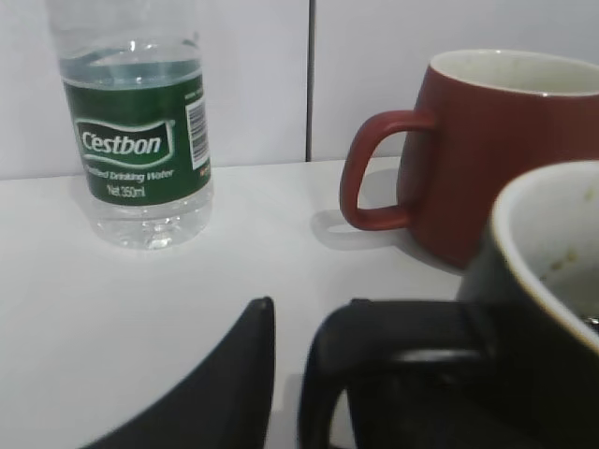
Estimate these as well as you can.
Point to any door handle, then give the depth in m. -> No door handle in view, so I can't say.
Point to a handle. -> 374,361
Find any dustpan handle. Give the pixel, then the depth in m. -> The camera can't see the dustpan handle from here.
